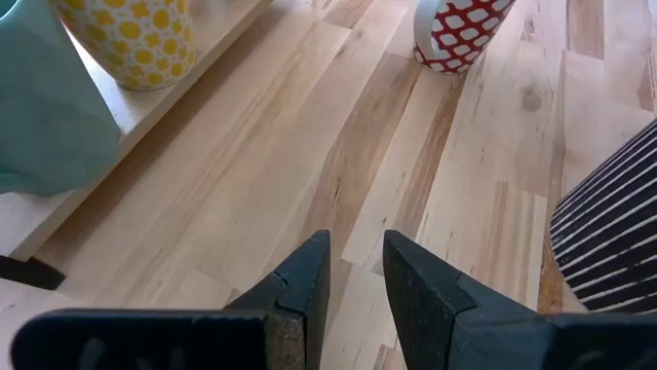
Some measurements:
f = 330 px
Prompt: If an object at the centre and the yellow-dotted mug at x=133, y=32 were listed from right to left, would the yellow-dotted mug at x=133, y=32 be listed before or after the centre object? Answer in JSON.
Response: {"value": "after"}

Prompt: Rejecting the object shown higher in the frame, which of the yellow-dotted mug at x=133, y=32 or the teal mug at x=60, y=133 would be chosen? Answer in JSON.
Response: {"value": "the teal mug"}

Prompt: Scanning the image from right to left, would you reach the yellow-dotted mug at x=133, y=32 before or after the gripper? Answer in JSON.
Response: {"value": "after"}

